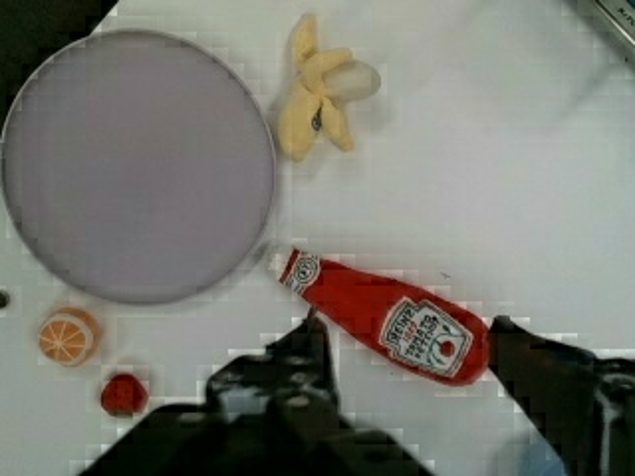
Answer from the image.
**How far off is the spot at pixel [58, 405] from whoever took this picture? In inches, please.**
22.0 inches

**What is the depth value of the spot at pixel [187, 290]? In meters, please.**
0.547 meters

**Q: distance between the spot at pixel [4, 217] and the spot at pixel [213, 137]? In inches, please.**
8.0 inches

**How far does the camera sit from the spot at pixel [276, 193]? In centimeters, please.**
56.4 centimeters

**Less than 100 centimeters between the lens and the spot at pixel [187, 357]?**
yes

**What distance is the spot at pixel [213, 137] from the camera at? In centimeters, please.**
54.9 centimeters

